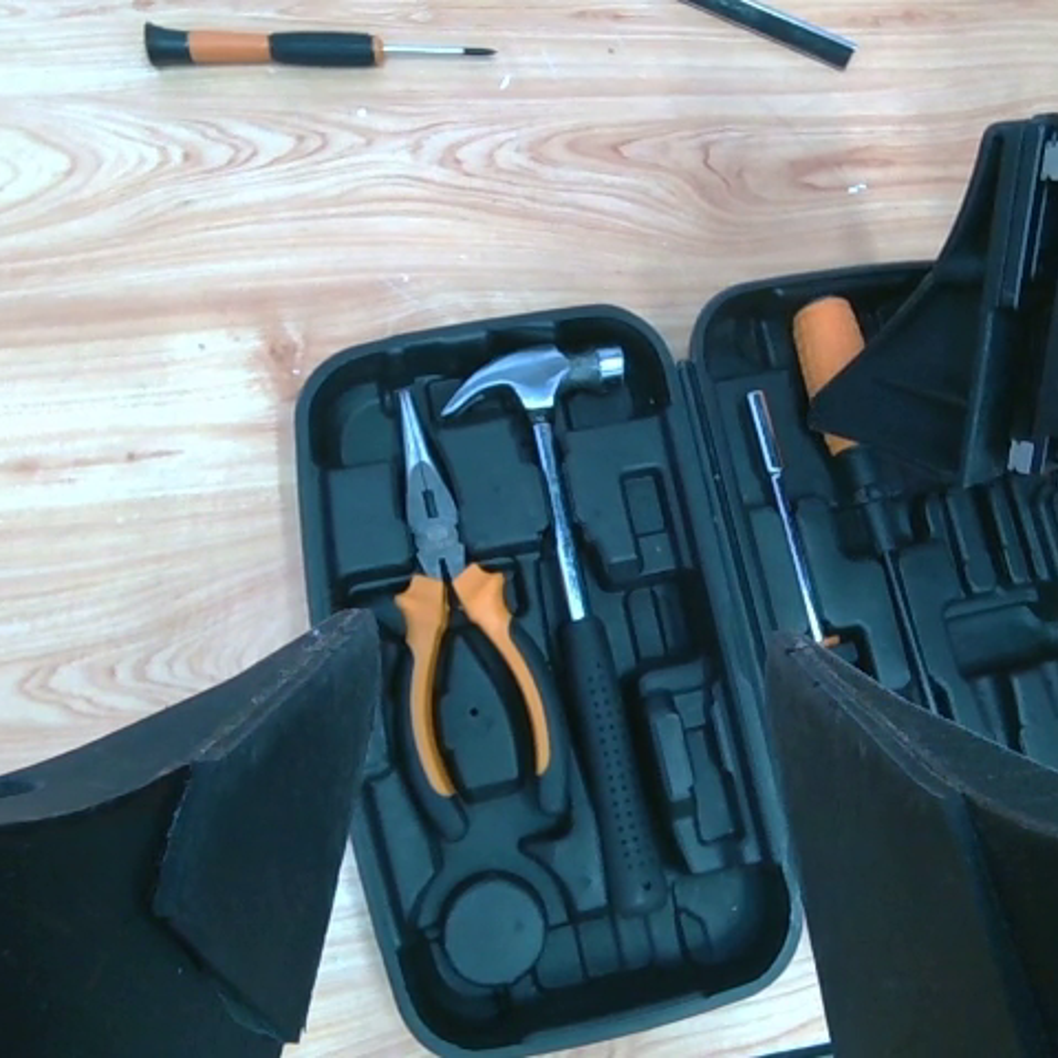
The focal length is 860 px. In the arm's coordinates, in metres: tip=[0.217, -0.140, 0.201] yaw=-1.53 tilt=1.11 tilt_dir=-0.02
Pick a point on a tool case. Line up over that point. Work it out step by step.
Tool case: pixel (512, 957)
Spot straight below the gripper: (511, 694)
Offset right in the picture ≈ 0.005 m
Offset up in the picture ≈ -0.090 m
Picture right, in the arm's axes = (cos(yaw), sin(yaw)) = (cos(-1.53), sin(-1.53)) = (0.041, -0.999)
Picture up, in the arm's axes = (-sin(yaw), cos(yaw)) = (0.999, 0.041)
Move = offset right × picture right + offset up × picture up = 0.005 × (0.041, -0.999) + (-0.090) × (0.999, 0.041) = (-0.090, -0.009) m
New position = tip + move = (0.217, -0.140) + (-0.090, -0.009) = (0.127, -0.149) m
Length of the move = √((-0.090)² + (-0.009)²) = 0.090 m
Lined up before moving (within 0.02 m)? 0.090 ≥ 0.02, so no
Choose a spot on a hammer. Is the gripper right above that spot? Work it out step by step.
Hammer: pixel (538, 373)
Spot straight below the gripper: (511, 694)
Offset right in the picture ≈ 0.005 m
Offset up in the picture ≈ 0.121 m
Picture right, in the arm's axes = (cos(yaw), sin(yaw)) = (cos(-1.53), sin(-1.53)) = (0.041, -0.999)
Picture up, in the arm's axes = (-sin(yaw), cos(yaw)) = (0.999, 0.041)
Move = offset right × picture right + offset up × picture up = 0.005 × (0.041, -0.999) + 0.121 × (0.999, 0.041) = (0.121, 0.000) m
New position = tip + move = (0.217, -0.140) + (0.121, 0.000) = (0.338, -0.140) m
Length of the move = √(0.121² + 0.000²) = 0.121 m
Lined up (within 0.02 m)? 0.121 ≥ 0.02, so no
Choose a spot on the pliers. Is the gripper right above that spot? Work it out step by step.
Pliers: pixel (430, 508)
Spot straight below the gripper: (511, 694)
Offset right in the picture ≈ -0.032 m
Offset up in the picture ≈ 0.066 m
Picture right, in the arm's axes = (cos(yaw), sin(yaw)) = (cos(-1.53), sin(-1.53)) = (0.041, -0.999)
Picture up, in the arm's axes = (-sin(yaw), cos(yaw)) = (0.999, 0.041)
Move = offset right × picture right + offset up × picture up = -0.032 × (0.041, -0.999) + 0.066 × (0.999, 0.041) = (0.065, 0.035) m
New position = tip + move = (0.217, -0.140) + (0.065, 0.035) = (0.282, -0.105) m
Length of the move = √(0.065² + 0.035²) = 0.074 m
Lined up (within 0.02 m)? 0.074 ≥ 0.02, so no
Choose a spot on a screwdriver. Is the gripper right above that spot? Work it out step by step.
Screwdriver: pixel (170, 45)
Spot straight below the gripper: (511, 694)
Offset right in the picture ≈ -0.151 m
Offset up in the picture ≈ 0.255 m
Picture right, in the arm's axes = (cos(yaw), sin(yaw)) = (cos(-1.53), sin(-1.53)) = (0.041, -0.999)
Picture up, in the arm's axes = (-sin(yaw), cos(yaw)) = (0.999, 0.041)
Move = offset right × picture right + offset up × picture up = -0.151 × (0.041, -0.999) + 0.255 × (0.999, 0.041) = (0.249, 0.161) m
New position = tip + move = (0.217, -0.140) + (0.249, 0.161) = (0.466, 0.021) m
Length of the move = √(0.249² + 0.161²) = 0.297 m
Lined up (within 0.02 m)? 0.297 ≥ 0.02, so no
